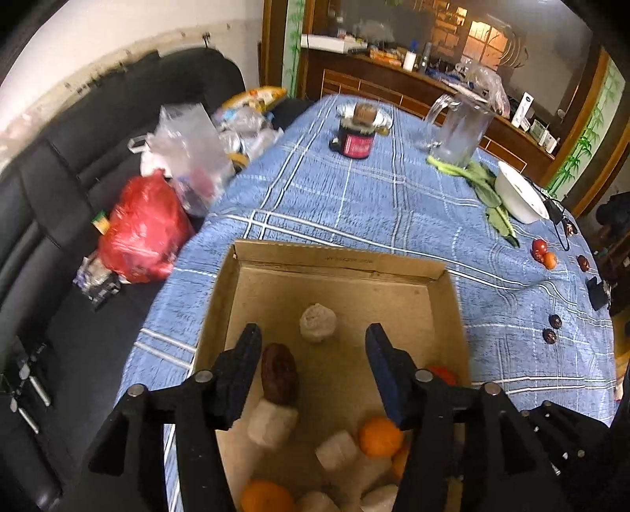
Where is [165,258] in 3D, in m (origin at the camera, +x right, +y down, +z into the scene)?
(-0.356, -0.016, 0.504)

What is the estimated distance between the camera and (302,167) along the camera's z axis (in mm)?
316

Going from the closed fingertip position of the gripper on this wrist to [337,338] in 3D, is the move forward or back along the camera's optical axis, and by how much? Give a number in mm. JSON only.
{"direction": "forward", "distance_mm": 69}

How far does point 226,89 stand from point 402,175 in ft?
3.264

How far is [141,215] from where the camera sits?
439 mm

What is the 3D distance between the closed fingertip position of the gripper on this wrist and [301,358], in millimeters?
70

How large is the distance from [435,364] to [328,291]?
0.126 metres

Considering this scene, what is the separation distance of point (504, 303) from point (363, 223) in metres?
0.197

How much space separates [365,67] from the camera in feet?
2.416

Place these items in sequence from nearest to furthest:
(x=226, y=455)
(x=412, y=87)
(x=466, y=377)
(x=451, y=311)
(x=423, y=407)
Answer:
(x=423, y=407), (x=226, y=455), (x=466, y=377), (x=451, y=311), (x=412, y=87)

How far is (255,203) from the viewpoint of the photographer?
26.8 centimetres

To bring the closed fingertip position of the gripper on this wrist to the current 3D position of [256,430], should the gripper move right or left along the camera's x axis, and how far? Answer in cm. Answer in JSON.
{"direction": "left", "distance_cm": 3.8}

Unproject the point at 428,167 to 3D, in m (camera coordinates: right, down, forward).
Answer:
(0.204, -0.175, 0.377)

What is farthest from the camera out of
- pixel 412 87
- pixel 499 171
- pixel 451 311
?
pixel 412 87

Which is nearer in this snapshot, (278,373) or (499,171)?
(278,373)

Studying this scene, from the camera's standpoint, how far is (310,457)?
14.0cm

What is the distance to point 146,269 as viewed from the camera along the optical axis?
0.488 metres

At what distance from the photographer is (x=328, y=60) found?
0.796 metres

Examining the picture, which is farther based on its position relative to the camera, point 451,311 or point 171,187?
point 171,187

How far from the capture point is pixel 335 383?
0.178 m

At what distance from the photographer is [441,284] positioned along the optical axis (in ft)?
0.719

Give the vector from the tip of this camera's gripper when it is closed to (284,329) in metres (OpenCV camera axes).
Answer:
(-0.025, 0.019, 0.068)

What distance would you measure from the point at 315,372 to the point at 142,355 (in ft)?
0.501

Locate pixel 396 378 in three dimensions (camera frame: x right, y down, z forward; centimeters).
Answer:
(2.9, 4.0, 7.5)

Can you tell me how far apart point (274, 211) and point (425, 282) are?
0.180 meters

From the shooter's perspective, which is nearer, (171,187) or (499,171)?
(499,171)

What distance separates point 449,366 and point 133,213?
61.1 centimetres
